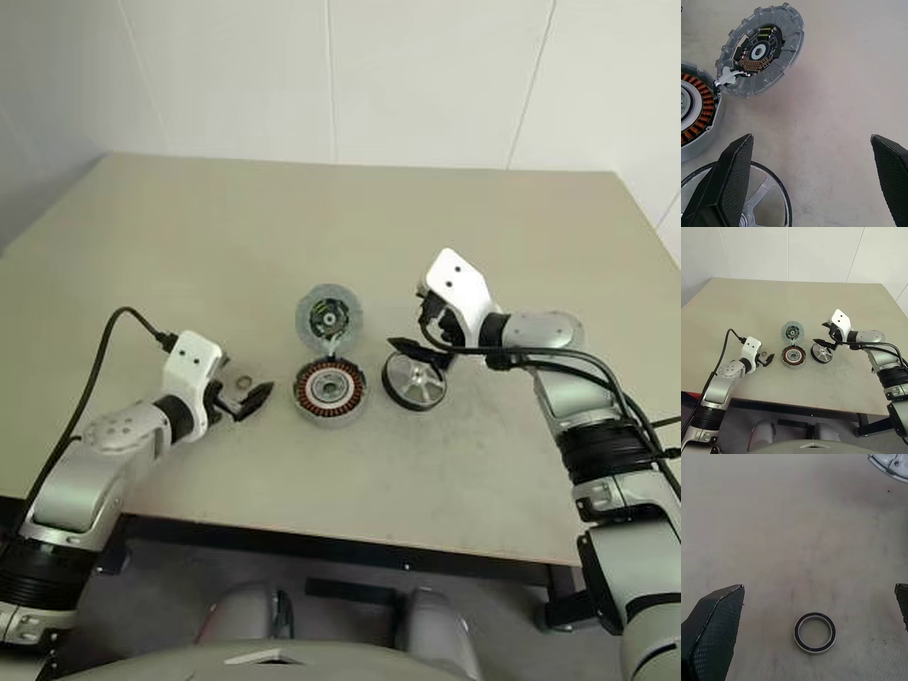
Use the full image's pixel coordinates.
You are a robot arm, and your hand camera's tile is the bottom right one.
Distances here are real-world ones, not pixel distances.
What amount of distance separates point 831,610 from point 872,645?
0.024 metres

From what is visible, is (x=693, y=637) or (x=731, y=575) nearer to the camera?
(x=693, y=637)

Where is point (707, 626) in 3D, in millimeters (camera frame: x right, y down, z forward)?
(-25, 17, 64)

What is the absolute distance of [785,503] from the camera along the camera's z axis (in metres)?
0.157

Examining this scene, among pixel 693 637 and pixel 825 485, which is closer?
pixel 693 637

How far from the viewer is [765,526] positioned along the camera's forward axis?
145 mm

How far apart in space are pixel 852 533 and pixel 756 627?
0.080 meters

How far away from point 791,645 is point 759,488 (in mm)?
120

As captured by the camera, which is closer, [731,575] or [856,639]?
[856,639]

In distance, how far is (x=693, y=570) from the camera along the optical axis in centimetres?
12.8

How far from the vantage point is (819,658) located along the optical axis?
0.095m

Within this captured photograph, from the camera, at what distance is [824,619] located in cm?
10.4

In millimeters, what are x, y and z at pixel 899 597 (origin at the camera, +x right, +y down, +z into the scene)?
(45, 13, 93)

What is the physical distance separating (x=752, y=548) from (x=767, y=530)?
0.055ft

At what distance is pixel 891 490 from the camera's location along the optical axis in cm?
15.7

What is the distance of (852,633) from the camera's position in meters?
0.101

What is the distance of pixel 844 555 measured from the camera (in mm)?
128
